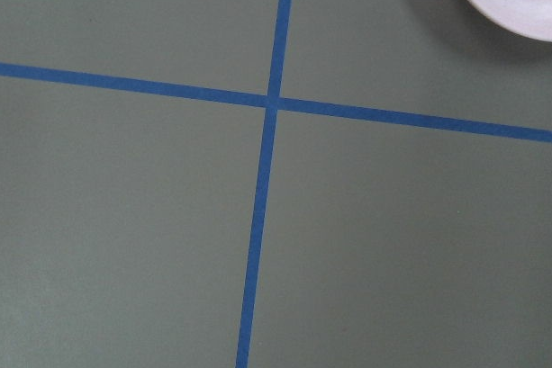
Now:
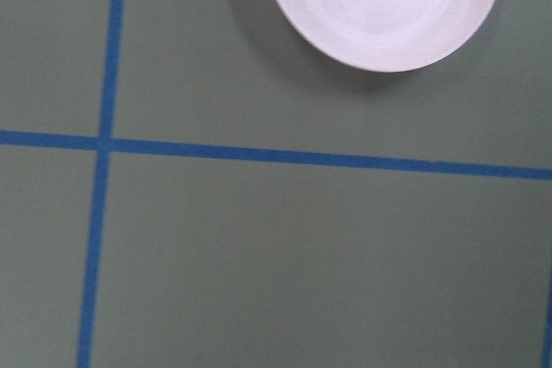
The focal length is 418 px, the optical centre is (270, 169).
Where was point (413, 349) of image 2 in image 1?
[550, 320]
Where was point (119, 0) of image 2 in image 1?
out of view
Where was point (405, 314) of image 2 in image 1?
[545, 285]
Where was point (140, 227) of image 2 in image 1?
[299, 180]
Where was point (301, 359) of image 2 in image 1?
[438, 317]
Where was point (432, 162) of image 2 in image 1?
out of view
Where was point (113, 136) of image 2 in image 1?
[280, 95]
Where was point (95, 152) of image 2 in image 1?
[264, 109]
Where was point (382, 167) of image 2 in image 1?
[533, 138]
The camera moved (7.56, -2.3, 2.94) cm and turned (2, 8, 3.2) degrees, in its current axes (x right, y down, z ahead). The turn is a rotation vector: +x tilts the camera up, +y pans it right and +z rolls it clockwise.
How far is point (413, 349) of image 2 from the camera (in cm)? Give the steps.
In image 1: (550, 320)
Lens distortion: small
With the camera's turn undone = (550, 320) rotated by (-2, -8, -3.2) degrees = (483, 311)
Disparity in x = 483 - 413 = 70 px
Pixels from centre = 483 - 270 = 213 px
Depth = (focal length * move right - pixels from centre * move ahead) / disparity = (418 * 7.56 - 213 * 2.94) / 70 = (3160.08 - 626.22) / 70 = 2533.86 / 70 = 36.2 cm
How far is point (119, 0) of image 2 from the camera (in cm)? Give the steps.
In image 1: out of view, so can't triangulate
Estimated depth ≈ 31.2 cm
